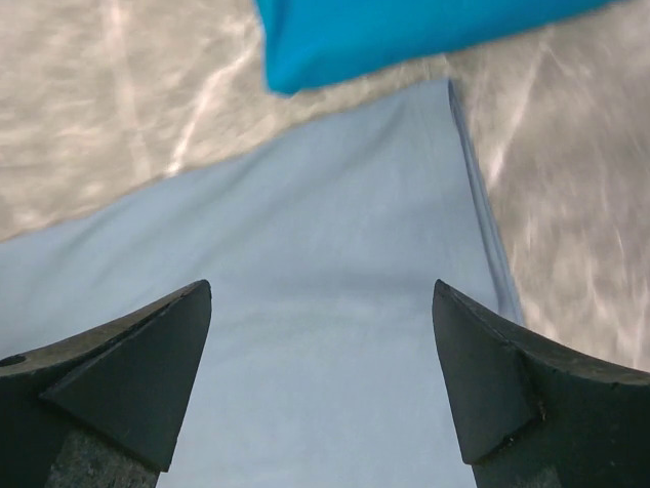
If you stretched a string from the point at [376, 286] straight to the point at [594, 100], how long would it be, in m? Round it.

0.17 m

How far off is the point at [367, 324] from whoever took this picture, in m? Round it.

0.28 m

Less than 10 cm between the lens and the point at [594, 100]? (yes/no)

no

